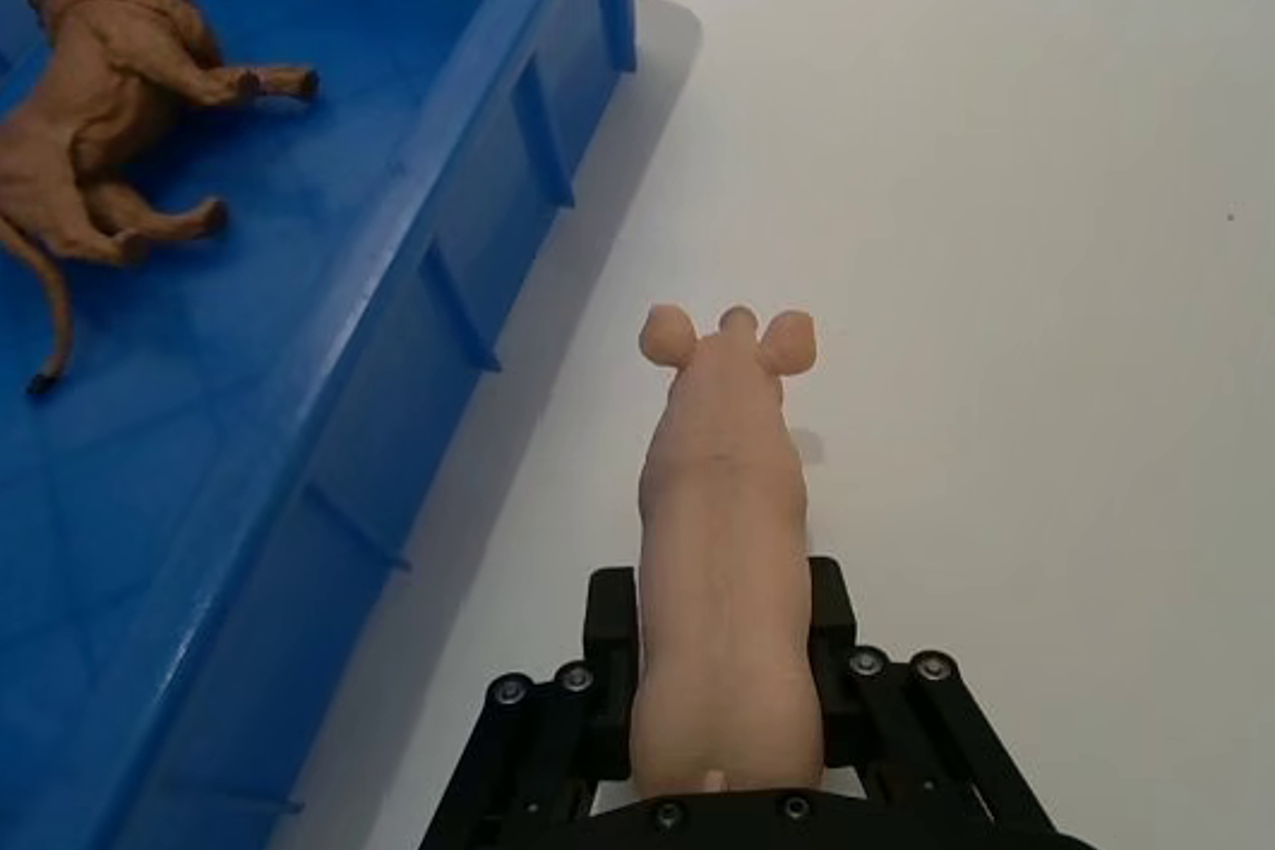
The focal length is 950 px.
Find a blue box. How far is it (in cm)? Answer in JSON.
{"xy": [418, 188], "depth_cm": 15.2}
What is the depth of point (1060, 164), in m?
0.241
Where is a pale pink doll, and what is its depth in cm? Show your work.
Pixel: (723, 548)
Opposite edges: (639, 551), (807, 551)
Size in pixels = 807 − 639 = 168 px
Physical size ≈ 2.7 cm
Distance from the camera = focal length × physical size ÷ size in pixels = 950 × 2.7 ÷ 168 = 15.3 cm
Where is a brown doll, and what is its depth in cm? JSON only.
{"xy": [109, 102], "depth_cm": 21.5}
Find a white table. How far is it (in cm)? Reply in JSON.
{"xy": [1079, 142], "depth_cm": 24.4}
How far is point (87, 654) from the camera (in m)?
0.184
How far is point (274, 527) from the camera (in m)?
0.130
